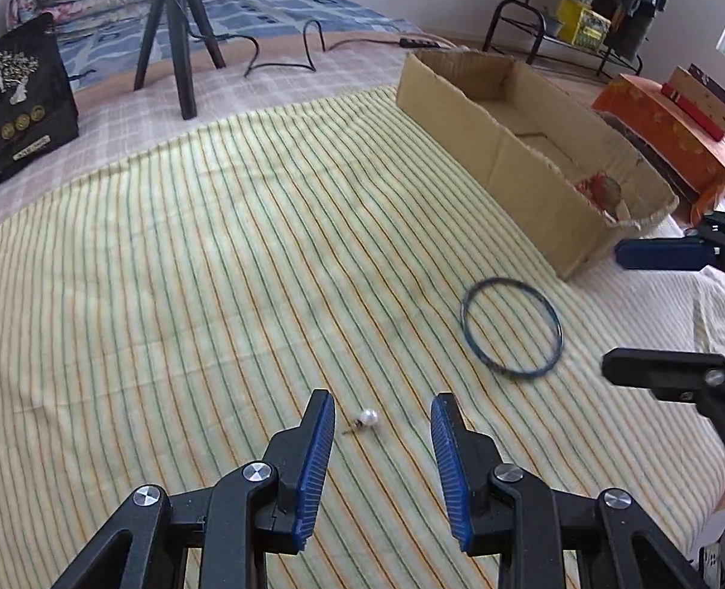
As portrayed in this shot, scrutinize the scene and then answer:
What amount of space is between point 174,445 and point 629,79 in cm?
184.7

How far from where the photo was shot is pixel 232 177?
0.246 meters

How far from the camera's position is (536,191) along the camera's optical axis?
0.742 ft

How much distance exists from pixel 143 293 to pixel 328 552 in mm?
165

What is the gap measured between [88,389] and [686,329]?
42.9 centimetres

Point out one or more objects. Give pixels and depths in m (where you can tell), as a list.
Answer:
- striped yellow blanket (138,289): 0.187 m
- dark blue bangle (510,326)
- orange box (673,126): 0.989 m
- cardboard box (499,157): 0.246 m
- small pearl earring (365,417): 0.160 m
- ring-light tripod (175,18)

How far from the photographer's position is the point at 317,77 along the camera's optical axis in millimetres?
370

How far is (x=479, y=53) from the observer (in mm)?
331

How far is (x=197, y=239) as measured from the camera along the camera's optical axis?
0.210 meters

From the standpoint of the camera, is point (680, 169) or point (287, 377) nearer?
point (287, 377)

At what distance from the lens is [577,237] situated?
0.211m

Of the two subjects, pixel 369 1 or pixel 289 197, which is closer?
pixel 289 197

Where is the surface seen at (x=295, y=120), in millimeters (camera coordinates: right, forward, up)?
(-59, 296, 152)

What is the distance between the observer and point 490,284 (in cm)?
22.1

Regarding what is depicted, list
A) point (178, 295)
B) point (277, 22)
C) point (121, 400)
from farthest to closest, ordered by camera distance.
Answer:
1. point (277, 22)
2. point (178, 295)
3. point (121, 400)

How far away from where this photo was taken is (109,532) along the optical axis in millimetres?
49

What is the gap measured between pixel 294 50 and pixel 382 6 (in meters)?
1.455

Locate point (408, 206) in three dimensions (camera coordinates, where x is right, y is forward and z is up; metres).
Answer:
(0.031, 0.248, 0.061)
